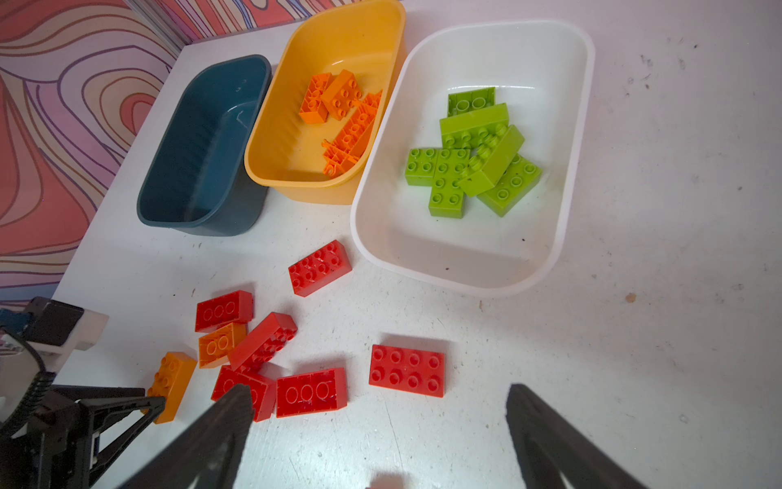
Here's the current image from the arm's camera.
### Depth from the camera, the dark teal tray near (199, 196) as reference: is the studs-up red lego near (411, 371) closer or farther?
Closer.

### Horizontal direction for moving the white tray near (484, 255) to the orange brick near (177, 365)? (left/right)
Left.

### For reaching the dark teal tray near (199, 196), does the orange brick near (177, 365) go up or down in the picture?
Up.

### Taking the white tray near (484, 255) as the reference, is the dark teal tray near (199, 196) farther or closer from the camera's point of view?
Farther.

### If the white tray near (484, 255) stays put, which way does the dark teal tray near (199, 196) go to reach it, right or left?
Right.

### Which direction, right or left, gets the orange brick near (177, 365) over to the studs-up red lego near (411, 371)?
Right.

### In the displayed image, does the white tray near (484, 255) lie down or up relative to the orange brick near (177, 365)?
Up.

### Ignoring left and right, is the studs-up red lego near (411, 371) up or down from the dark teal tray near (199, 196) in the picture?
Down.

